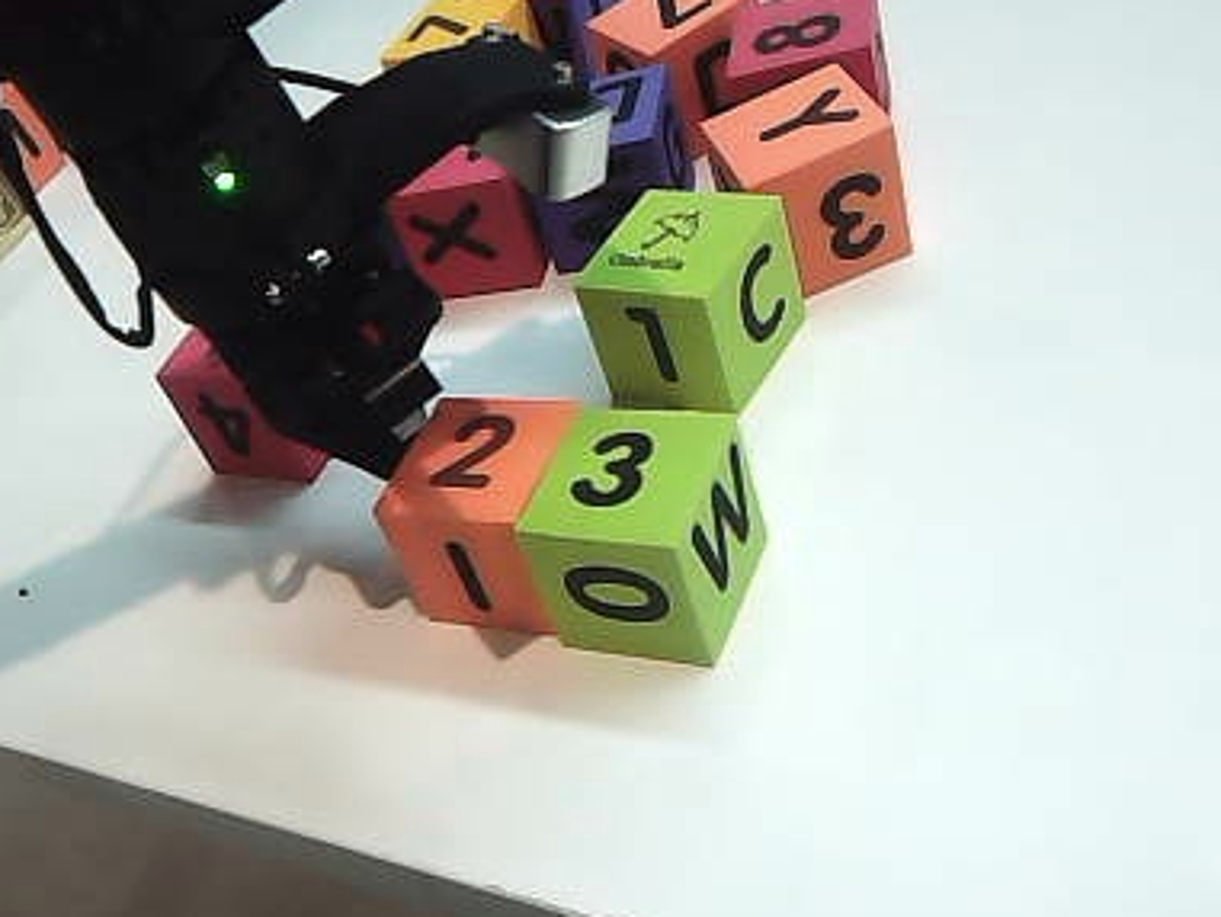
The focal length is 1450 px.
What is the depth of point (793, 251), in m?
0.48
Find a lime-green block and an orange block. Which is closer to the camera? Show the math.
Lime-green block: at (693, 290), depth ≈ 45.1 cm
Orange block: at (677, 17), depth ≈ 56.7 cm
Compare the depths: 45.1 < 56.7
Answer: lime-green block
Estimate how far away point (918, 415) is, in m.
0.45
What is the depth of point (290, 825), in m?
0.43
